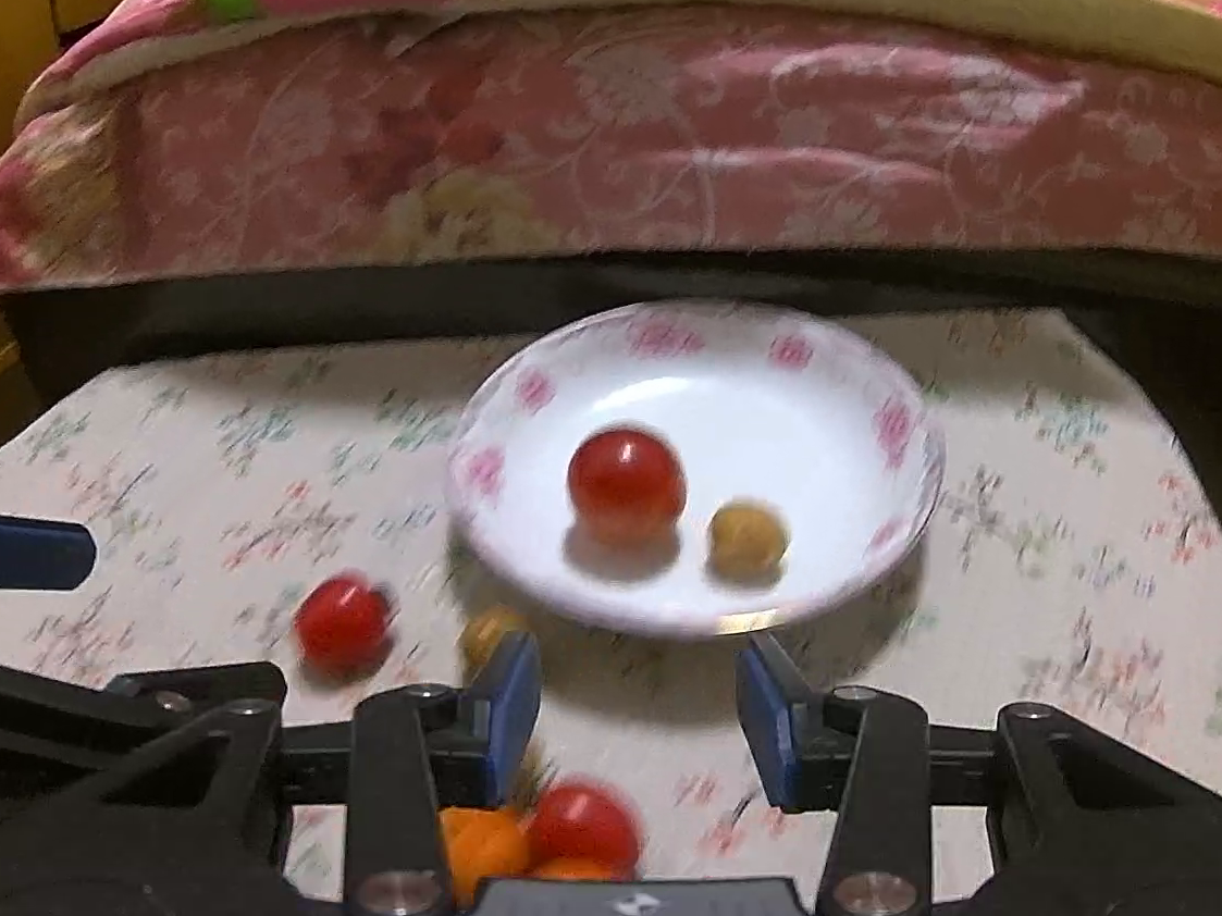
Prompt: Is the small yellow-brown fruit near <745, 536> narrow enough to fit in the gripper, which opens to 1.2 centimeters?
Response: no

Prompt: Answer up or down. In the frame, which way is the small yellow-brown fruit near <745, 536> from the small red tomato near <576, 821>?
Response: up

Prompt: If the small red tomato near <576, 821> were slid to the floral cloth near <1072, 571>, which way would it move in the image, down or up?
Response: up

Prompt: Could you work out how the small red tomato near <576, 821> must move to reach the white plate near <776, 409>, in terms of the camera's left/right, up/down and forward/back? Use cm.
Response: 7.6 centimeters to the right / 11.7 centimeters up / 14.6 centimeters forward

